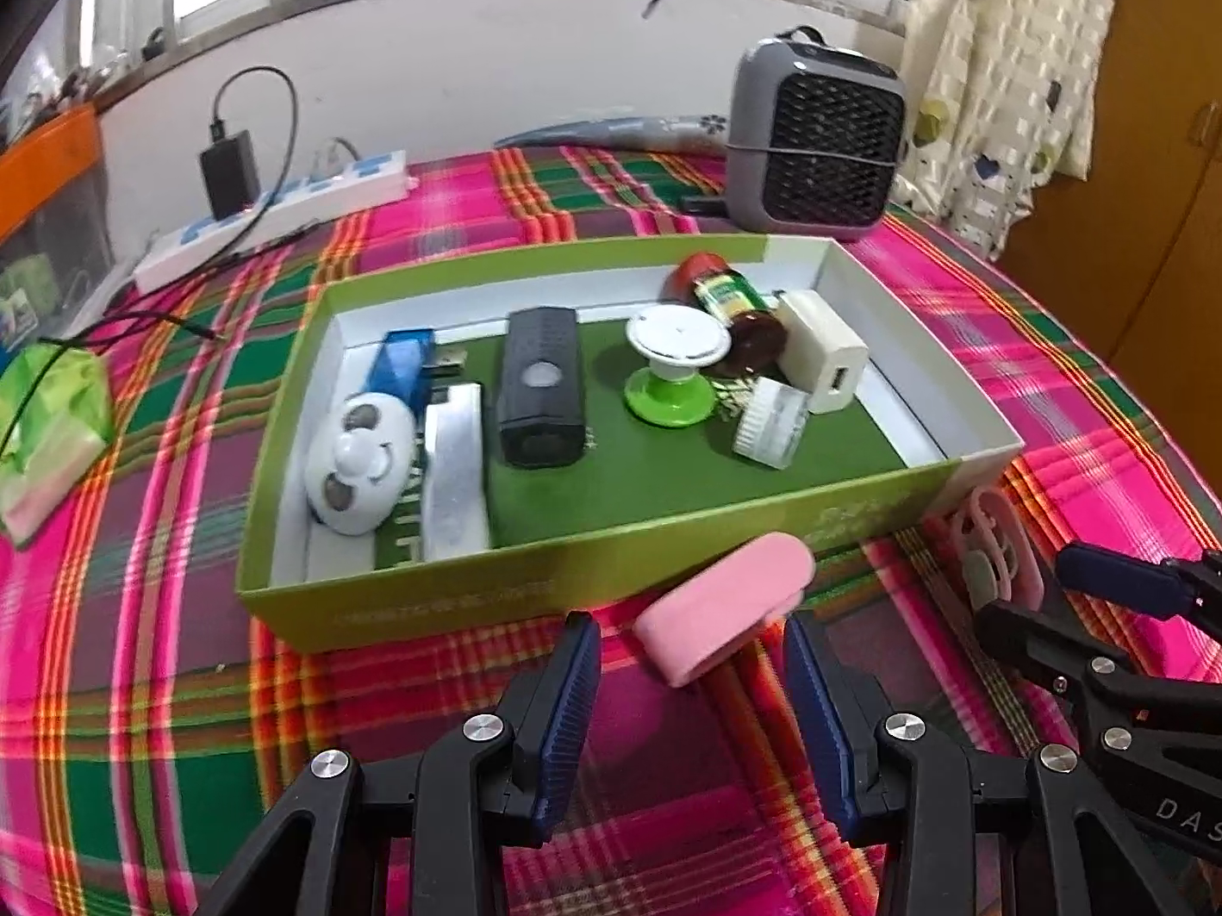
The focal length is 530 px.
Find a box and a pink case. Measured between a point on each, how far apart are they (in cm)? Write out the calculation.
Box: pixel (346, 596), depth ≈ 10.4 cm
Pink case: pixel (711, 616), depth ≈ 12.4 cm
Offset in the image plane ≈ 8.5 cm
Depth offset = 12.4 − 10.4 = 2.0 cm
Distance = √(offset in the image plane² + depth offset²) = √(8.5² + 2.0²) = 8.7 cm
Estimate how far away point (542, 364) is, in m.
0.168
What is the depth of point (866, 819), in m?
0.063
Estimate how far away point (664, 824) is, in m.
0.109
